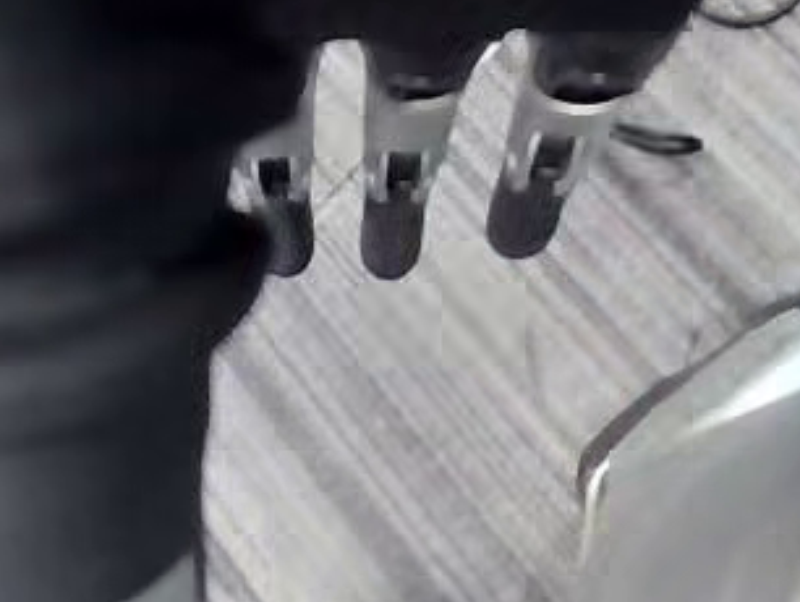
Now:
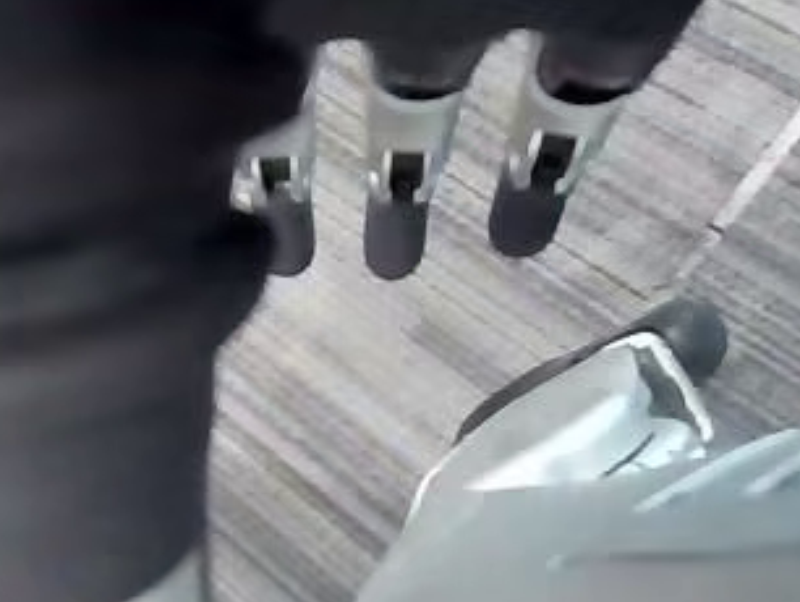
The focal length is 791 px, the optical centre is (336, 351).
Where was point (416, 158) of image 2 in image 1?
on the gripper
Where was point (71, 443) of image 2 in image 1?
on the gripper
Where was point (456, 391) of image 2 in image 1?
hidden
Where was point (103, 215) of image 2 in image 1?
on the gripper
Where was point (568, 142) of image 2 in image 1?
on the gripper
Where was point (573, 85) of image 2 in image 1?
on the gripper
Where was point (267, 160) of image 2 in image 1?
on the gripper
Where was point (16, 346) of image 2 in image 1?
on the gripper
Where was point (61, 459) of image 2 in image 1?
on the gripper
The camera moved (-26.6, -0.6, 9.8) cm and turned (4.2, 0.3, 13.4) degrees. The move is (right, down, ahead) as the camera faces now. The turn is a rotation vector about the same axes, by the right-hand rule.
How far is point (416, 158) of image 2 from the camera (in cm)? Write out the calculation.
Same point in image 1: it moves with the camera, so can't triangulate
Estimated depth ≈ 17.7 cm
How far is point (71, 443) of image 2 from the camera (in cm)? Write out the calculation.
Same point in image 1: it moves with the camera, so can't triangulate
Estimated depth ≈ 5.4 cm
